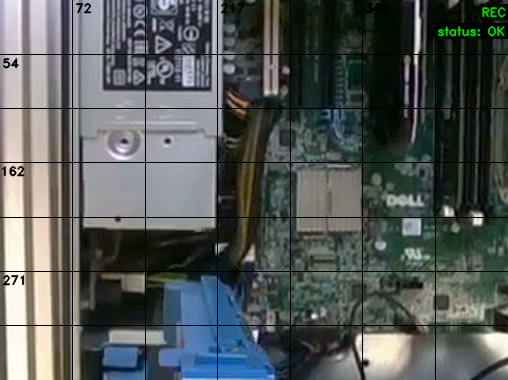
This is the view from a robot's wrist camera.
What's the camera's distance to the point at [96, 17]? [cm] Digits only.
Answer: 30.7
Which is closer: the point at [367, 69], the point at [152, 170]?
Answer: point at [152, 170]
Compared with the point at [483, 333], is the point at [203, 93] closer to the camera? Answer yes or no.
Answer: Yes.
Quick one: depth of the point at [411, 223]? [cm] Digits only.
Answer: 48.2
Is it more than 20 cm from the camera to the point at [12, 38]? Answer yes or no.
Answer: Yes.
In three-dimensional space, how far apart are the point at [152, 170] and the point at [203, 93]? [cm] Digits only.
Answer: 4.3
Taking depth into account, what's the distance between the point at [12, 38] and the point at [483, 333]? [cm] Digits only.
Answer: 39.5
